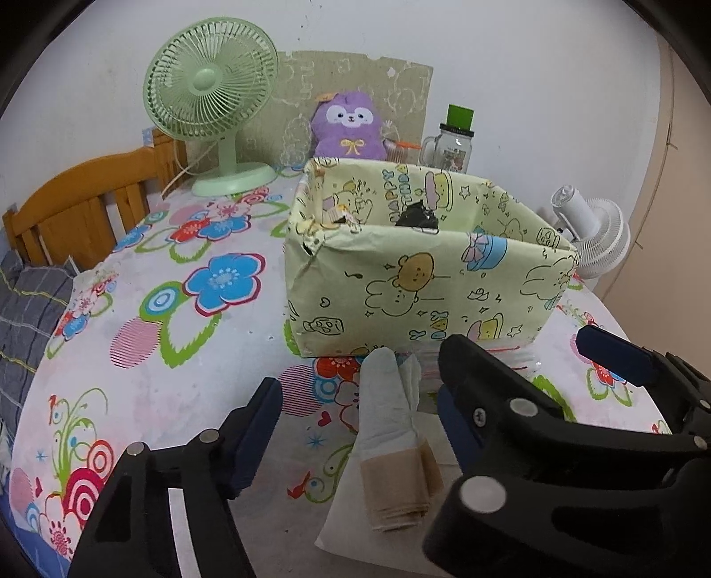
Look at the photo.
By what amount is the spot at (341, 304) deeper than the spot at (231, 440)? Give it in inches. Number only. 2.8
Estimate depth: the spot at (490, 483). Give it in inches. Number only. 1.4
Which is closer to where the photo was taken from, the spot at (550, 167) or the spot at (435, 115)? spot at (435, 115)
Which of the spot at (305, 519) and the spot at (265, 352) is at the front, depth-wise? spot at (305, 519)
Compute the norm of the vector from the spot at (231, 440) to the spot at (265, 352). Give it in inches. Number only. 4.6
